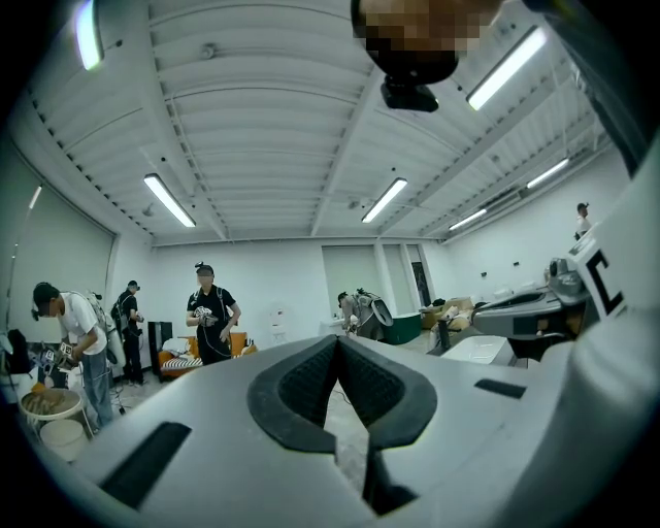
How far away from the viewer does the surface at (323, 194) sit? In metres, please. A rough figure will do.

Roughly 2.19 metres

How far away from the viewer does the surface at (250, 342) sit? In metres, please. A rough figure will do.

Roughly 2.51 metres

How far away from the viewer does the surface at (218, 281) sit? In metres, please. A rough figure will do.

Roughly 2.65 metres

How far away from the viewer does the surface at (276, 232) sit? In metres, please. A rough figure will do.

Roughly 3.15 metres

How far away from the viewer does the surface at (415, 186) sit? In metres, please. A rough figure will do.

Roughly 2.39 metres

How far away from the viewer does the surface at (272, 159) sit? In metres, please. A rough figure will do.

Roughly 1.59 metres

